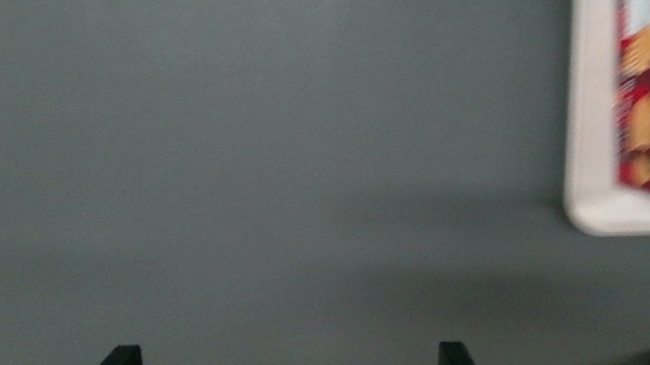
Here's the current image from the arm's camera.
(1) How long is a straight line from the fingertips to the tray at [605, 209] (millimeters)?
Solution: around 377 mm
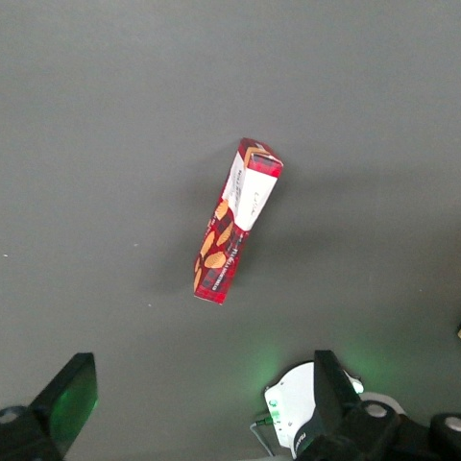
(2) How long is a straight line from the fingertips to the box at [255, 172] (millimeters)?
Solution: around 311 mm
